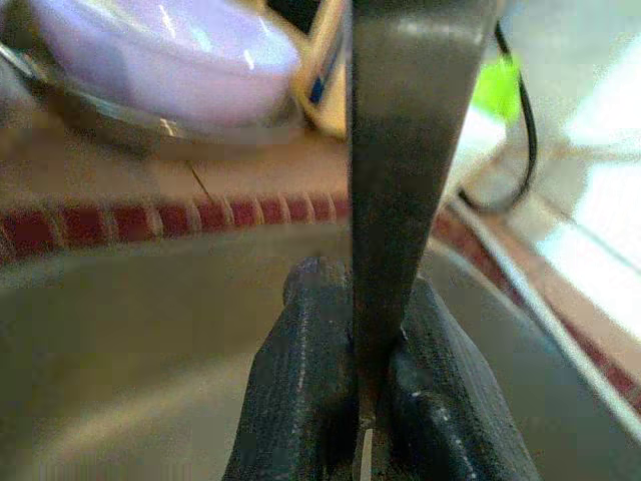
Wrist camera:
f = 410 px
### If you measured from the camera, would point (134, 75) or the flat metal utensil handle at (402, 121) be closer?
flat metal utensil handle at (402, 121)

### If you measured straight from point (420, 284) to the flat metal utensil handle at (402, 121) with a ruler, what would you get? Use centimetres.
3.9

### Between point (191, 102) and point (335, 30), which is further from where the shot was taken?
point (335, 30)

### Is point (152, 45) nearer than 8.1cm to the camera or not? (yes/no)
No.

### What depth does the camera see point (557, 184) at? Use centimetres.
33.0

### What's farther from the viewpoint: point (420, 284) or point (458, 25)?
point (420, 284)

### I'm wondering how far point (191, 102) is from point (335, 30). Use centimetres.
12.9

